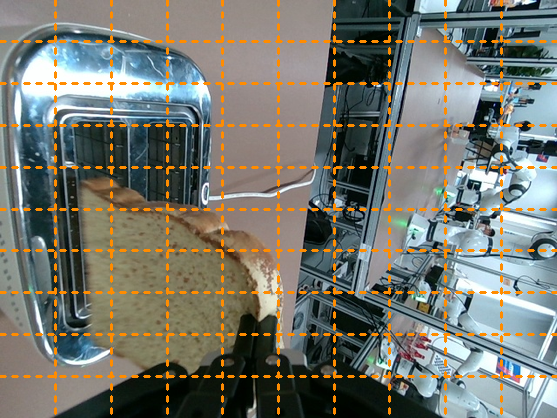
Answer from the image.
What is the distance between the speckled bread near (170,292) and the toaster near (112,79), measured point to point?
Roughly 14.0 centimeters.

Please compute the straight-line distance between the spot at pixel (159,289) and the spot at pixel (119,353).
Just about 6.4 centimeters.

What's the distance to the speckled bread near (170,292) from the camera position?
The depth is 18.1 centimeters.

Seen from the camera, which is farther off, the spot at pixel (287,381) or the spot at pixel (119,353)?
The spot at pixel (119,353) is farther.

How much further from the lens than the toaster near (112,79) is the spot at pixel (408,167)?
Close to 139.7 centimeters.

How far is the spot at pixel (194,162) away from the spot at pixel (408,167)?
approx 149.8 centimeters

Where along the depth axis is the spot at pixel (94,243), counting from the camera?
Roughly 20.6 centimeters.

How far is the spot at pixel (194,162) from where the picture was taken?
It's about 29.1 centimeters away.

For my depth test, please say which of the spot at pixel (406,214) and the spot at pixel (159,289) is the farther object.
The spot at pixel (406,214), I'd say.

